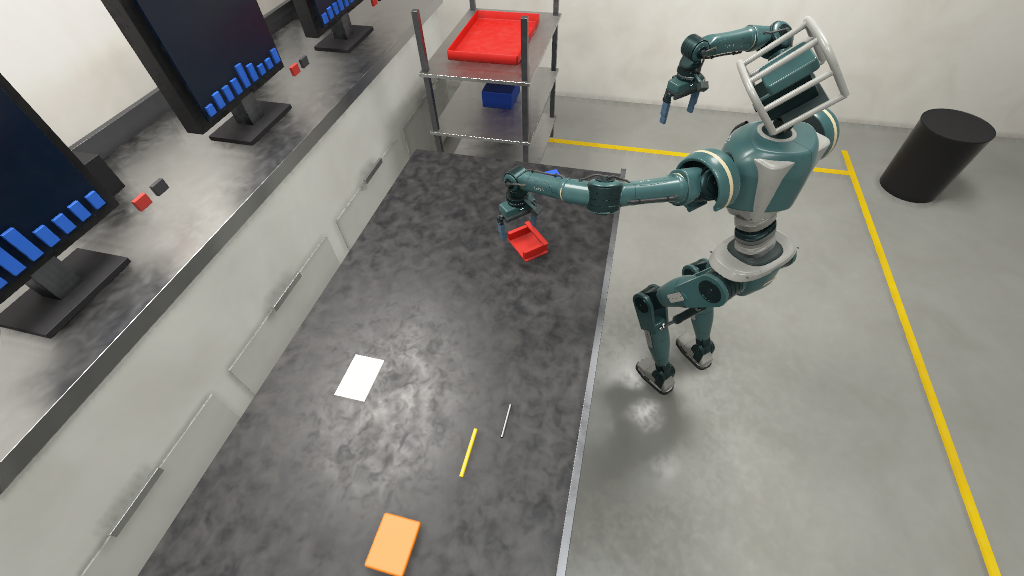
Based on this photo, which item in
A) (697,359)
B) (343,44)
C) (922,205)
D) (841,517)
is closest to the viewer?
(841,517)

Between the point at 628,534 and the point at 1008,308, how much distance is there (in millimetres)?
2368

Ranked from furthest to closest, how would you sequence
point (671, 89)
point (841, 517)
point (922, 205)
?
point (922, 205), point (841, 517), point (671, 89)

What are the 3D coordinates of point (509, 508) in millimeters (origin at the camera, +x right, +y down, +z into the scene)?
(-6, 505, 1036)

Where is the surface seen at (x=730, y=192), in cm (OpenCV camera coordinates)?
(58.1, -25.4, 120.3)

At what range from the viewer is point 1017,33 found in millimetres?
2831

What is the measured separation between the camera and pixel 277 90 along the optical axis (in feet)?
7.038

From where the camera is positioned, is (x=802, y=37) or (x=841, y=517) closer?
(x=841, y=517)

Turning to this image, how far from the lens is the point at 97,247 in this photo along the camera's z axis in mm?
1501

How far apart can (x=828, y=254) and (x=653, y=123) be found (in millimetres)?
1612

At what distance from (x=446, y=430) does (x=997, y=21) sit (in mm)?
4122

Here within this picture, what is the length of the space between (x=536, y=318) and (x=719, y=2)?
298.8 cm

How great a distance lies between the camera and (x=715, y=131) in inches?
136.08

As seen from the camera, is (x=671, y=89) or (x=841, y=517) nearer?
(x=671, y=89)

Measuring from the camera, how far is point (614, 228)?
5.195ft

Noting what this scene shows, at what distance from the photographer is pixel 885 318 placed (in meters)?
2.334

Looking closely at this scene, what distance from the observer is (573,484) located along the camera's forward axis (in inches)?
41.33

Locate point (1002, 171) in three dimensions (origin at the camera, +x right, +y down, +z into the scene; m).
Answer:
(3.304, -0.785, 3.045)

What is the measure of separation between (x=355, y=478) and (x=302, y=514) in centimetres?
13.2

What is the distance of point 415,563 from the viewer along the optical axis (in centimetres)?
97.3

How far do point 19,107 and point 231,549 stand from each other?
3.974ft

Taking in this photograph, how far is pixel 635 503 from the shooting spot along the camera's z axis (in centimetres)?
181.7

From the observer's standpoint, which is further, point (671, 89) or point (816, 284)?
point (816, 284)
